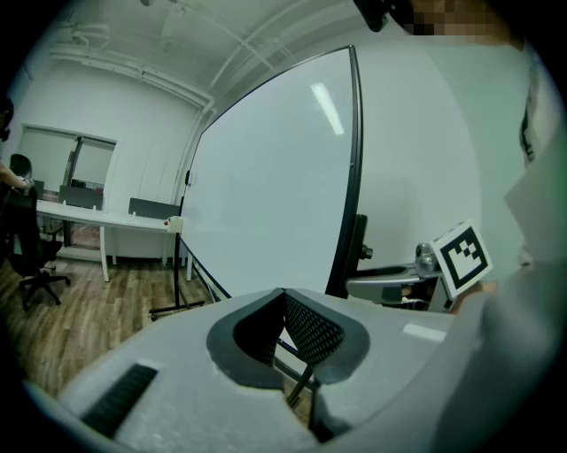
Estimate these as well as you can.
Compare the depth of the post at x=358, y=251 and the whiteboard at x=265, y=195. Which is farther?
The whiteboard sits farther back.
distance camera the surface at x=399, y=203
A rough figure will do.
48 cm, roughly.
Need the closer of the surface at x=384, y=146 and the surface at x=241, y=249 to the camera.
Should be the surface at x=241, y=249.
